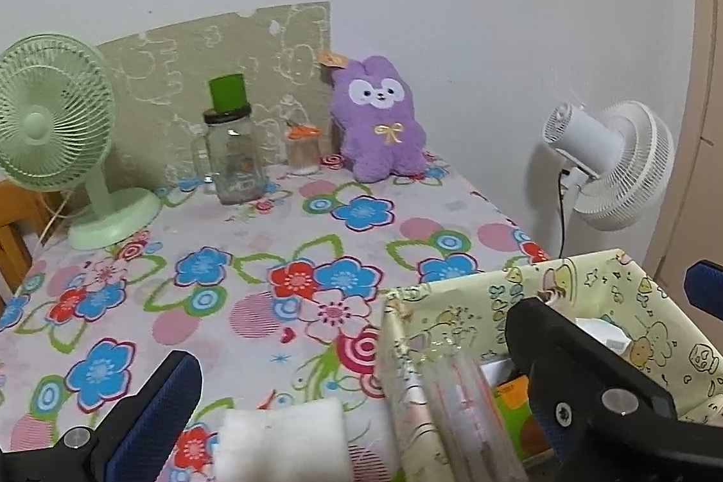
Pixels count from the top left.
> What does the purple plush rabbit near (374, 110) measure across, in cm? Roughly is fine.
12
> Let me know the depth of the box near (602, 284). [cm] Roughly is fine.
27
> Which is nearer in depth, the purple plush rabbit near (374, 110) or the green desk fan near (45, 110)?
green desk fan
